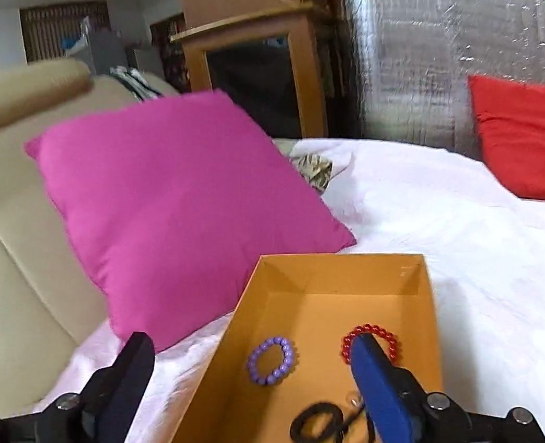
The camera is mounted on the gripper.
- Relative to the camera, is pixel (x=75, y=241) farther off than pixel (x=319, y=86)? Reply YES or NO.
= NO
- closer to camera: pixel (x=39, y=366) or pixel (x=50, y=40)?
= pixel (x=39, y=366)
- Give the depth of pixel (x=285, y=266) relative to the camera. Use m. Number only.
= 0.392
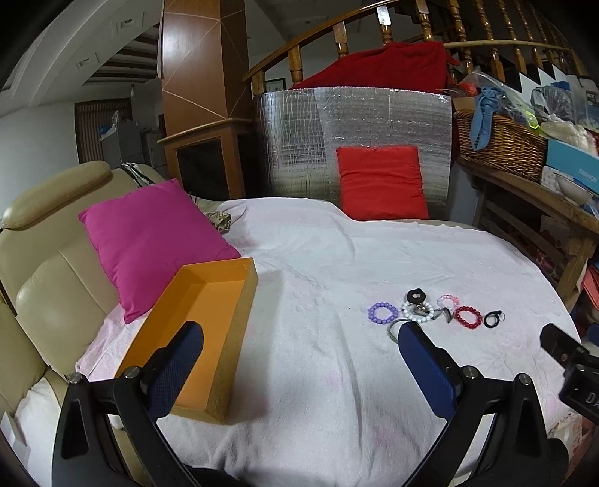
- Relative to the camera, is pixel (x=122, y=151) farther off than pixel (x=332, y=265)? Reply YES or NO.
= YES
- closer to camera: pixel (x=274, y=261) or pixel (x=433, y=149)?
= pixel (x=274, y=261)
- Give the depth of pixel (x=216, y=342) relative to the camera. Use m. Number only.
= 0.390
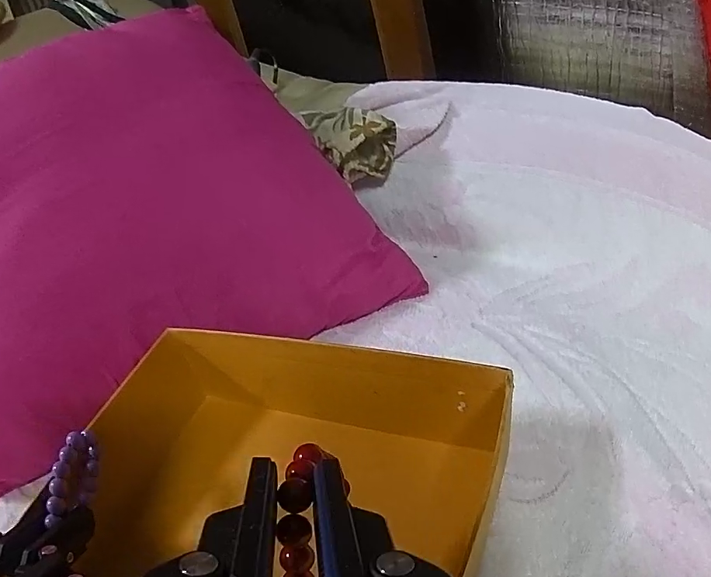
- Relative to the camera, is pixel (x=274, y=106) farther off than pixel (x=489, y=502)? Reply YES or NO.
= YES
- closer to camera: pixel (x=133, y=505) or pixel (x=259, y=256)?
= pixel (x=133, y=505)
- Give the depth of pixel (x=245, y=422) relative to the camera. Use m. Number only.
= 0.276
